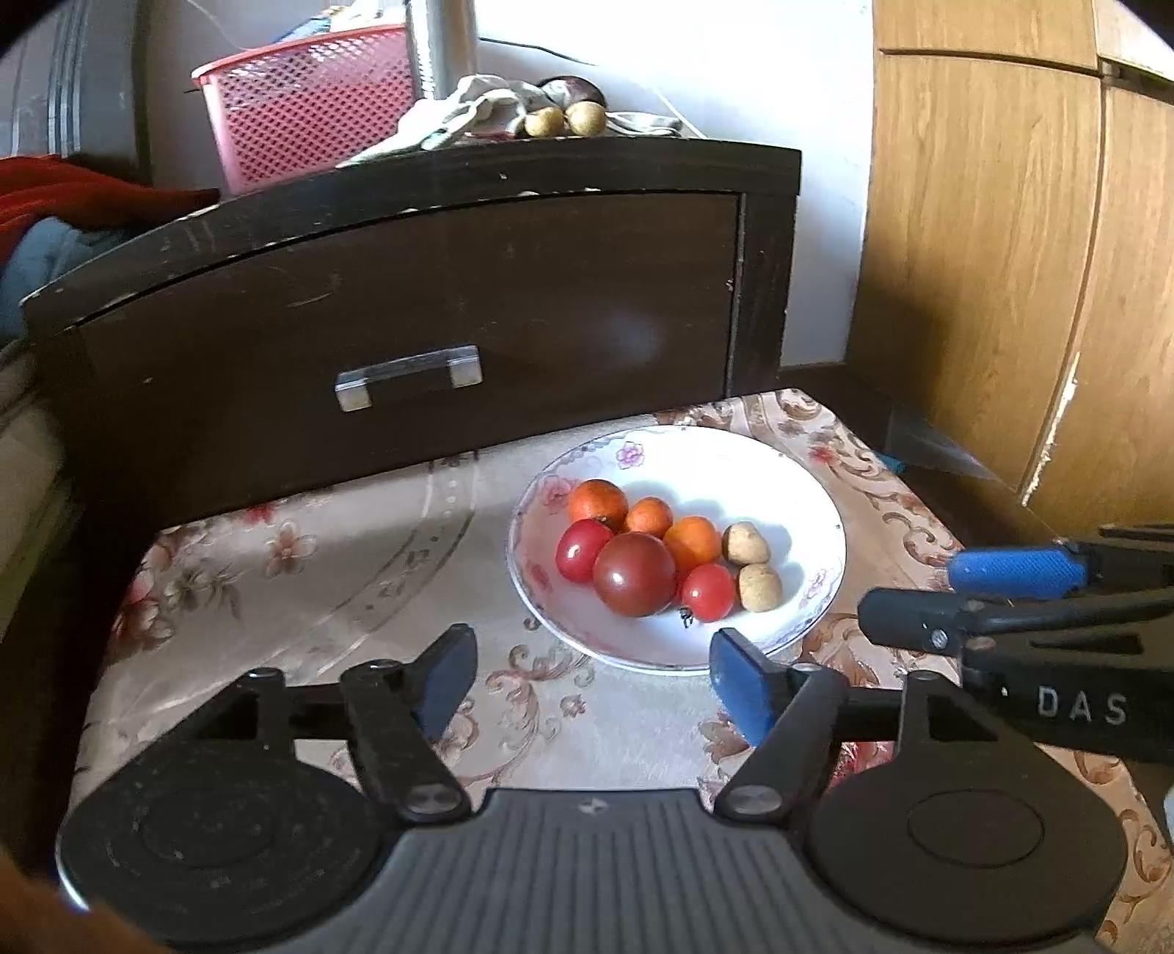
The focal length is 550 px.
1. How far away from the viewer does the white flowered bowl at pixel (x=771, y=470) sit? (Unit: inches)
Its depth is about 12.9 inches.
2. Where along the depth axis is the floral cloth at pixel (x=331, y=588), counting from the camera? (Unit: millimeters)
Close to 307 millimeters.
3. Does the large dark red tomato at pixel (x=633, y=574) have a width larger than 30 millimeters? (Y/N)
Y.
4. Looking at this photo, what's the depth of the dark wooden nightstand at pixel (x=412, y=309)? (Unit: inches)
Maybe 12.0 inches.
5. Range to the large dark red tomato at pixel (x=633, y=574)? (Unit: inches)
Roughly 10.1 inches from the viewpoint.
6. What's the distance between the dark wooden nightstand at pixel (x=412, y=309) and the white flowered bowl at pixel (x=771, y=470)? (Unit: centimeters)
Somewhere around 24.3 centimeters.
